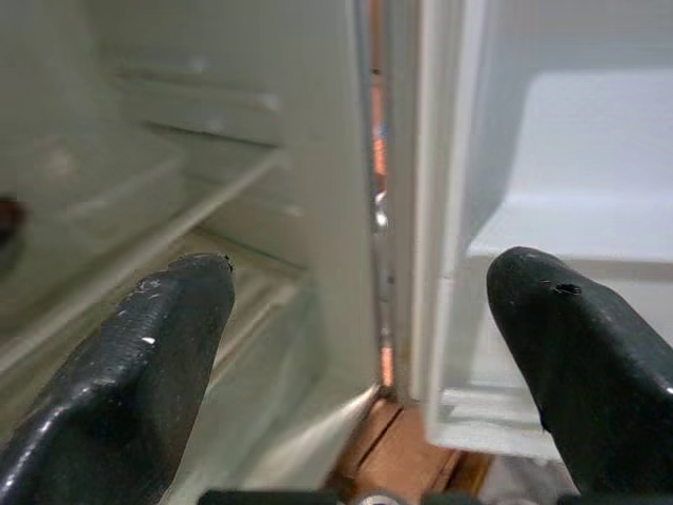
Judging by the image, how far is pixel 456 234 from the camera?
0.328 meters

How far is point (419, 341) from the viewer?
496mm

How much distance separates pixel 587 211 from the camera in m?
0.369

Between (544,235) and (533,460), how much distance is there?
2.181 ft

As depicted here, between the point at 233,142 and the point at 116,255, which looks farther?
the point at 233,142

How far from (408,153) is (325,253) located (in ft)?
0.658

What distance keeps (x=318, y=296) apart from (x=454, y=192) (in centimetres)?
32.9

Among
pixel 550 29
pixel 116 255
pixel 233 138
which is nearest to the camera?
pixel 550 29

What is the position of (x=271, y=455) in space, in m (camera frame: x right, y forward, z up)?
(-0.101, 0.610, -0.294)

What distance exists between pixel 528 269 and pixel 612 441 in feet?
0.113

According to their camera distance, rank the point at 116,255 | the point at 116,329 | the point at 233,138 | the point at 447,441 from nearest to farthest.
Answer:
the point at 116,329
the point at 116,255
the point at 233,138
the point at 447,441

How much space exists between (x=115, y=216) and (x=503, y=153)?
1.051ft

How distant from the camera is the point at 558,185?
0.372 m

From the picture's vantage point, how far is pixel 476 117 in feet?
0.881

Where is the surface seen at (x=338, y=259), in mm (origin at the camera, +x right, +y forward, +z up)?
(-5, 530, -11)

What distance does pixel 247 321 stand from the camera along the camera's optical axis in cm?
48.8

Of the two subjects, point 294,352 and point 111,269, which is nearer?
point 111,269

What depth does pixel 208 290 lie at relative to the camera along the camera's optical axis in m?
0.086

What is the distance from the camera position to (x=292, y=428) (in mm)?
637

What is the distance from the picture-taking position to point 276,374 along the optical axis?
56.9 centimetres

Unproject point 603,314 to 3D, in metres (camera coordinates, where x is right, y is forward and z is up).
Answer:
(0.042, 0.068, -0.010)

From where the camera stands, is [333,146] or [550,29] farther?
[333,146]

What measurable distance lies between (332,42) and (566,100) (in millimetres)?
191
